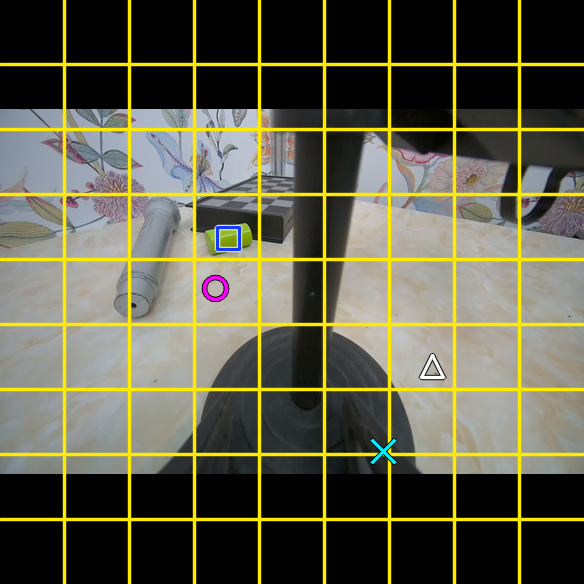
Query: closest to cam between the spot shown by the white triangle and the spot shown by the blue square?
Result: The spot shown by the white triangle.
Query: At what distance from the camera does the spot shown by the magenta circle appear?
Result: 0.218 m.
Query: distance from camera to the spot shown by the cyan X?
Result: 0.062 m.
